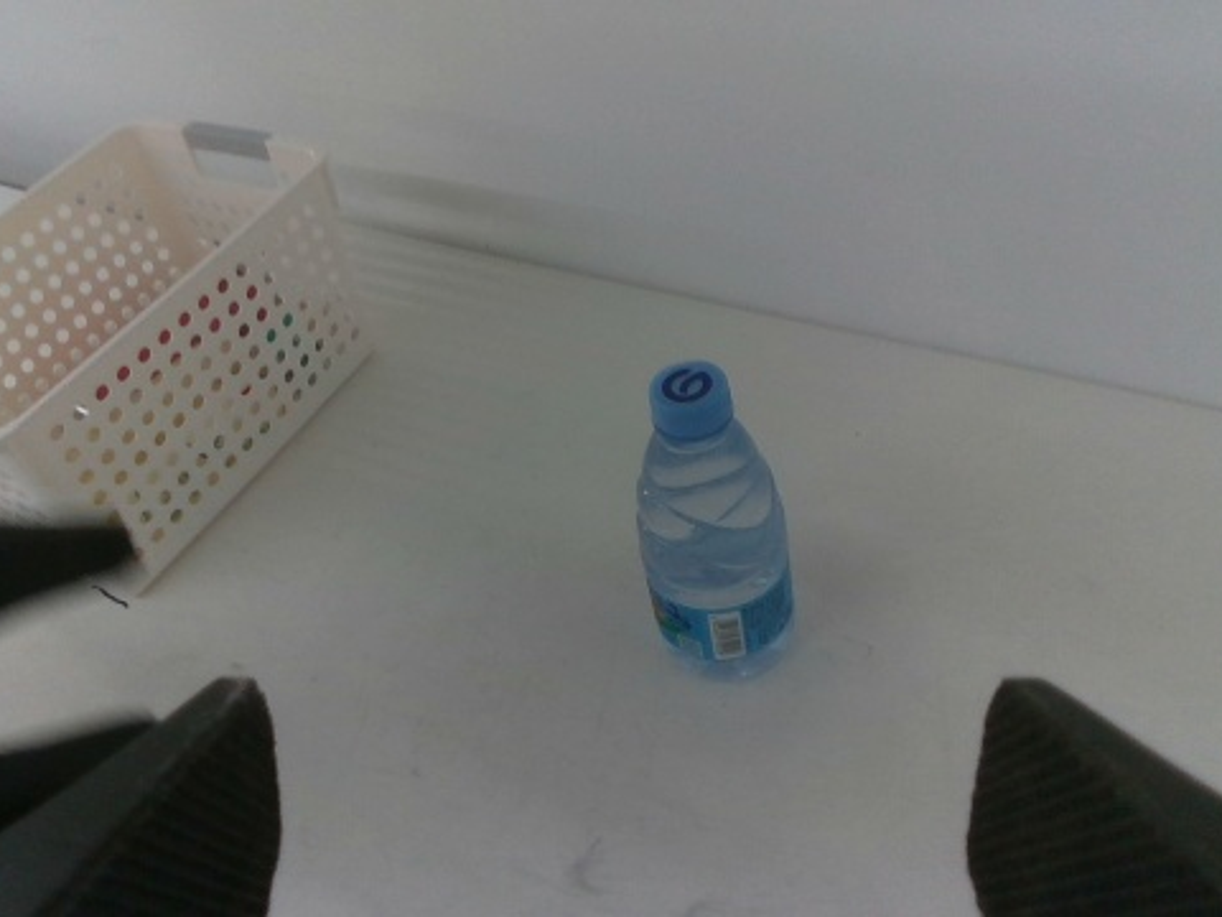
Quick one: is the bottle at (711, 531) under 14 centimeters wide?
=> yes
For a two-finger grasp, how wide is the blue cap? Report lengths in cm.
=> From the image, the width of the blue cap is estimated at 3.1 centimeters.
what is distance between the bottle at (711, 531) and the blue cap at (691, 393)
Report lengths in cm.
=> The 3D distance between the bottle at (711, 531) and the blue cap at (691, 393) comes to 5.8 centimeters.
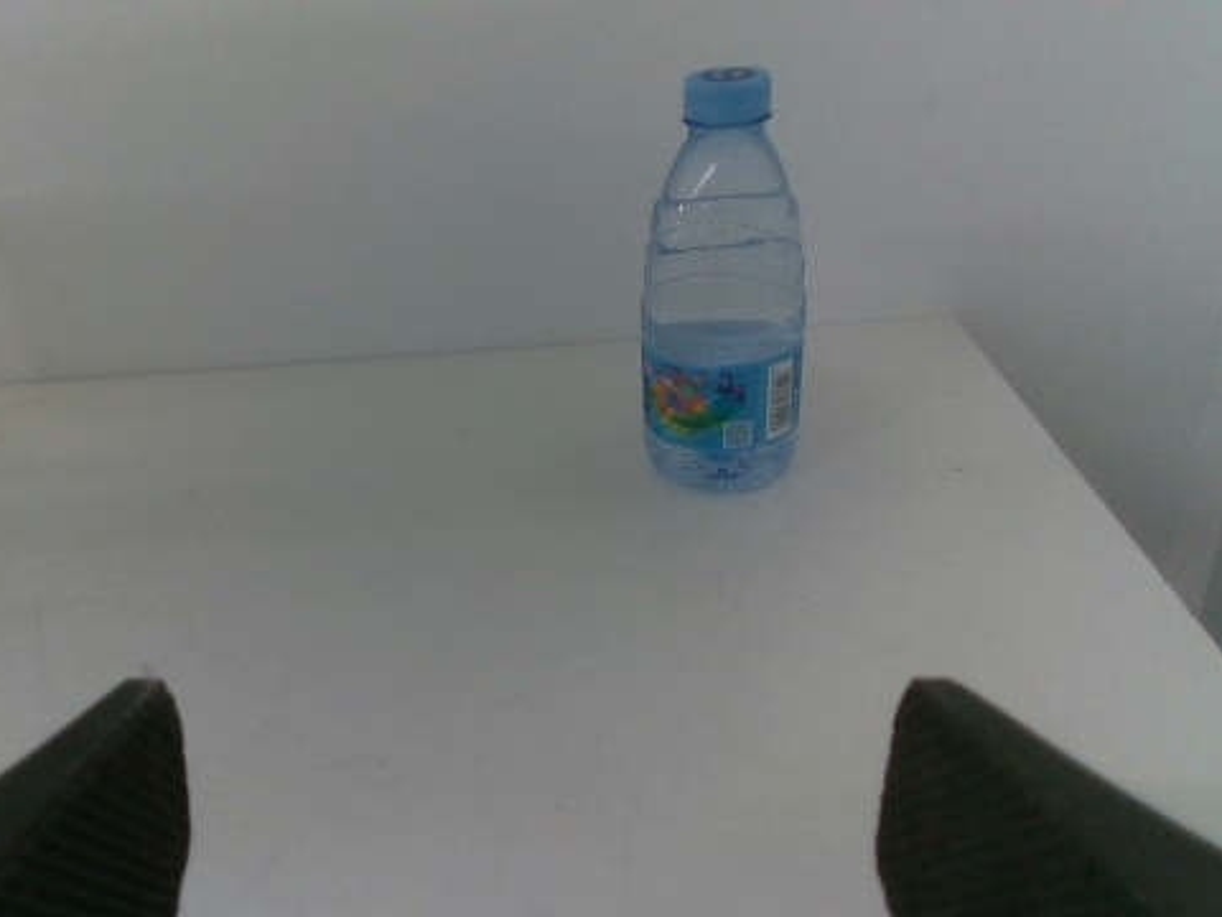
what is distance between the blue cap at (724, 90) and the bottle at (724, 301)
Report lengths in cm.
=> The 3D distance between the blue cap at (724, 90) and the bottle at (724, 301) comes to 7.8 centimeters.
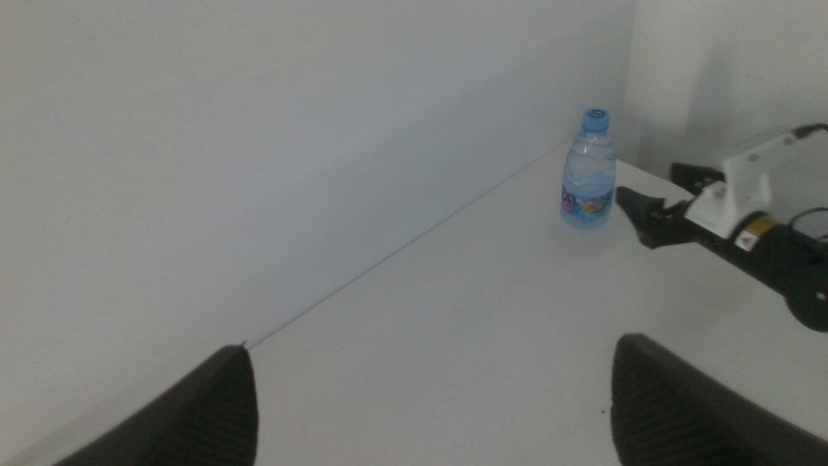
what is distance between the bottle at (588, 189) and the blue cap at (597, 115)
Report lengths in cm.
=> The 3D distance between the bottle at (588, 189) and the blue cap at (597, 115) comes to 9.7 centimeters.
